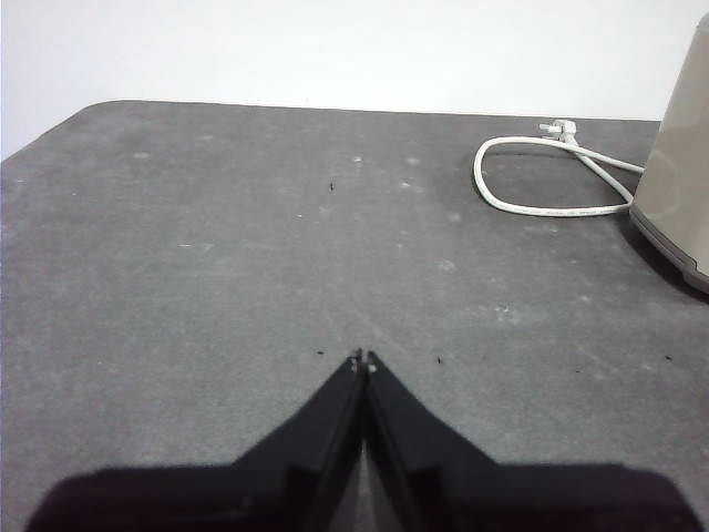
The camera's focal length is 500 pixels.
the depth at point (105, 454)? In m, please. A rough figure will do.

0.24 m

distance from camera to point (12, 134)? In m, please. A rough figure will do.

0.73 m

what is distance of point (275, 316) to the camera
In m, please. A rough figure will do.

0.34 m

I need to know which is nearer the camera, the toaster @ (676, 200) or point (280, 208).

the toaster @ (676, 200)

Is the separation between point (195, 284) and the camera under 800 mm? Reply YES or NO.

YES

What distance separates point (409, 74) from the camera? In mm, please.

726 mm

